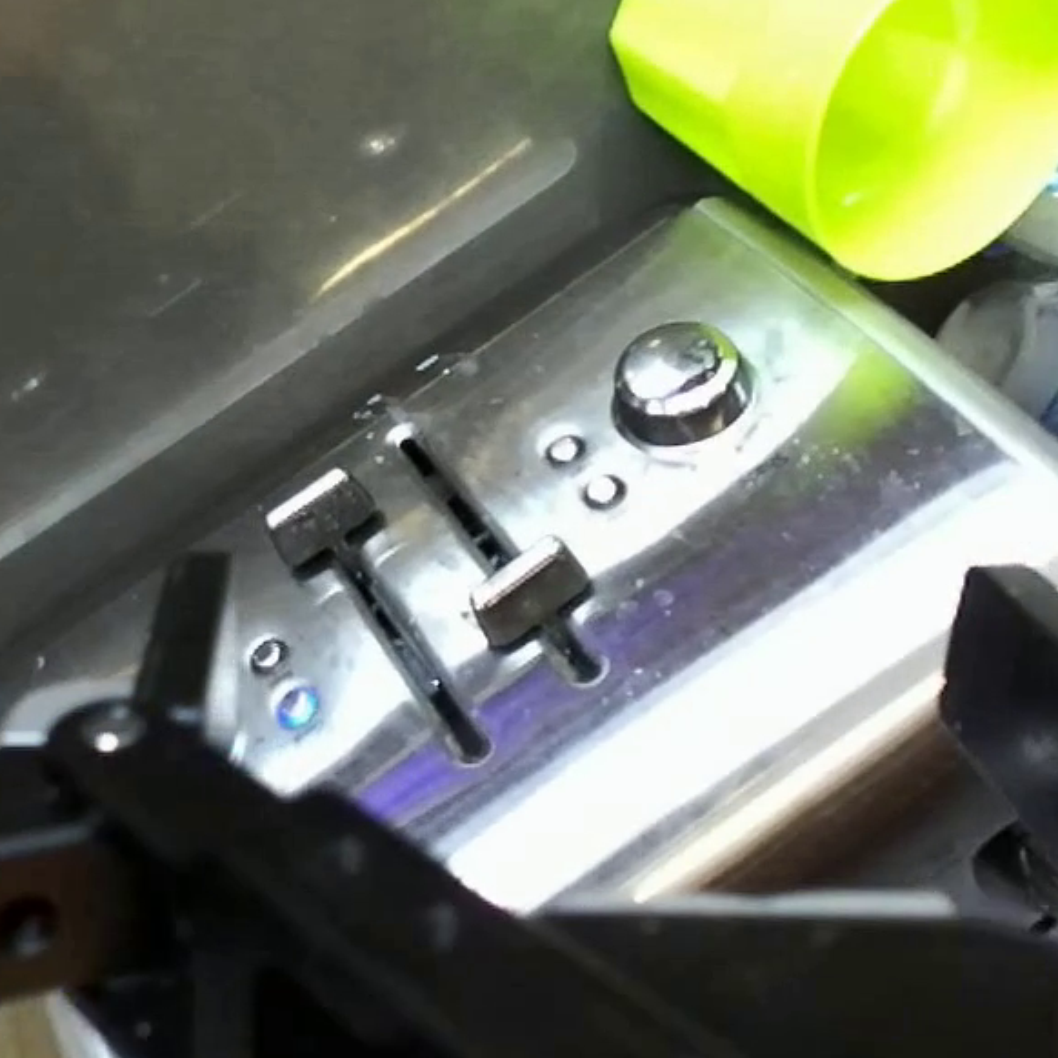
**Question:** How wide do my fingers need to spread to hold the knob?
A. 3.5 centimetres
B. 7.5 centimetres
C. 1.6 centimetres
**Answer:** A.

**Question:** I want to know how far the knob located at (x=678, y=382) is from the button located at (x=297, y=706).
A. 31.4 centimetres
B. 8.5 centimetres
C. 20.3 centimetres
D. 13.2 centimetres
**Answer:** D.

